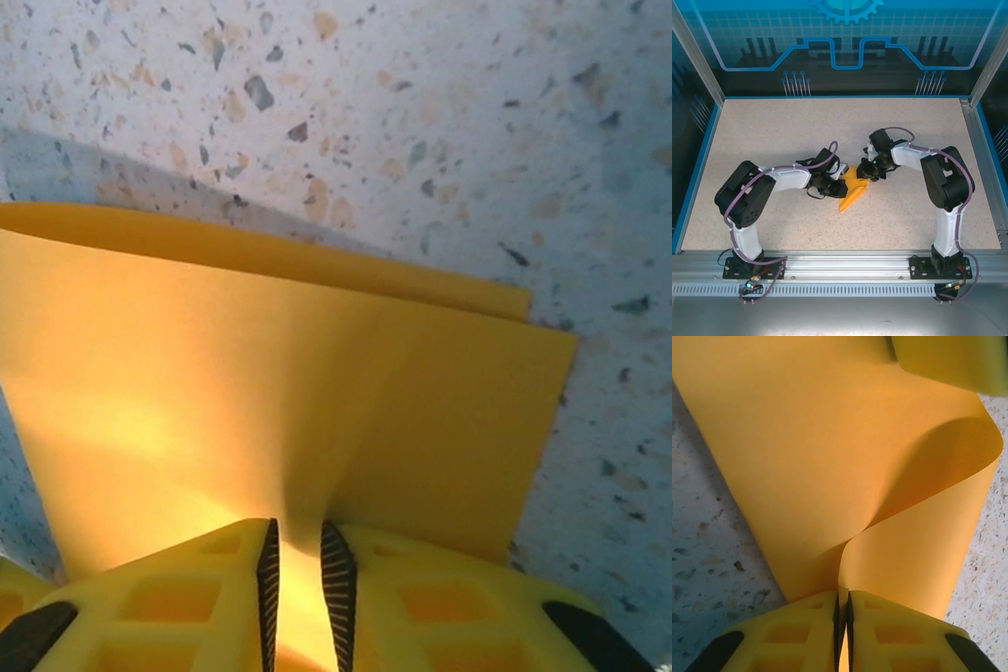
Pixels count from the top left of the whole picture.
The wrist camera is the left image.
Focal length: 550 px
Of the surface at 659,143 and the paper located at 270,378, the camera is farther from the paper located at 270,378.
The z-distance from the camera to the surface at 368,227 is 0.069 m.
The camera's distance to the surface at 526,574 comes out to 0.076 m.
In the comparison between the surface at 298,592 and the surface at 452,470, the closer to the camera is the surface at 452,470.
The surface at 526,574 lies at a distance from the paper located at 270,378 of about 0.045 m.
From the viewpoint of this photo, the surface at 428,516 is 0.079 m away.
